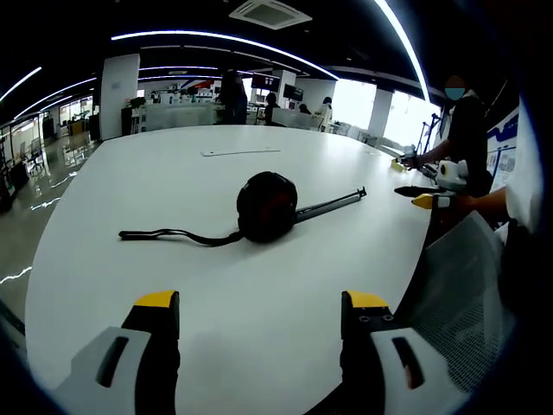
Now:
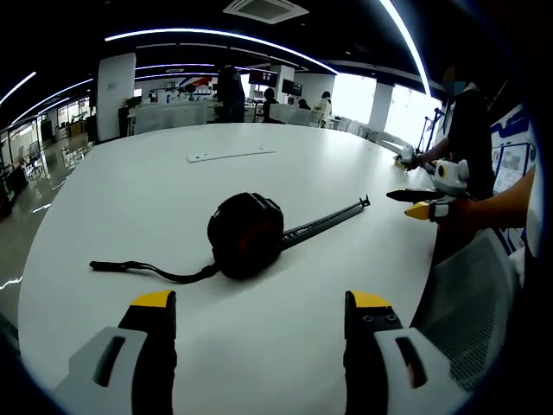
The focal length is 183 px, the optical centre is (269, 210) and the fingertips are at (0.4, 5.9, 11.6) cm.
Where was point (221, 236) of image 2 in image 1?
[248, 205]
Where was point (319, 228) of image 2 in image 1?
[322, 210]
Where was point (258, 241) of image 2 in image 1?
[278, 210]
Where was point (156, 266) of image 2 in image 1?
[188, 231]
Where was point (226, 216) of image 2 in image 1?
[254, 188]
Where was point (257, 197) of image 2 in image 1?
[278, 175]
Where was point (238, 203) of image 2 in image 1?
[263, 178]
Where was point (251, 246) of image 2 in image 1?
[273, 214]
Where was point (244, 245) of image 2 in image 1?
[267, 213]
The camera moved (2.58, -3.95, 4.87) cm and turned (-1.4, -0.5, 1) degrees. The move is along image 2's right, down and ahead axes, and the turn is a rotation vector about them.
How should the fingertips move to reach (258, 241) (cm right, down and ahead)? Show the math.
In image 1: (278, 210)
Lens distortion: small
Corrected for the turn = (278, 210) rotated by (1.4, 0.5, -1) degrees = (280, 205)
Shift in y = 205 - 241 = -36 px
Pixels from centre = 205 - 210 = -5 px
Depth = (focal length · move down - pixels from centre · move ahead) / shift = (183 · (-3.95) - (-5) · 4.87) / (-36) = (-722.85 - (-24.35)) / (-36) = -698.5 / (-36) = 19.4 cm
Right of the camera = (x - centre x) · depth / focal length = (258 - 269) · 19.4 / 183 = -1.2 cm
Down from the camera = (y - centre y) · depth / focal length = (241 - 210) · 19.4 / 183 = 3.3 cm
From the fingertips = (right, down, depth) - fingertips = (-1.2, 3.3, 19.4) - (0.4, 5.9, 11.6) = (-1.6, -2.6, 7.8) cm
Would closing now pinch that exact spot? no
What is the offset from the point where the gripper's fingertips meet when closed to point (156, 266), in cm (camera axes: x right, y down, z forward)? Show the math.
In image 1: (188, 231)
Lens distortion: too large to triangulate
Depth by eye ≈ 18.8 cm
Right of the camera ≈ -14.0 cm
Down from the camera ≈ 7.0 cm
From the fingertips = (right, down, depth) - fingertips = (-14.0, 7.0, 18.8) - (0.4, 5.9, 11.6) = (-14.4, 1.1, 7.2) cm
Would closing now pinch that exact spot? no
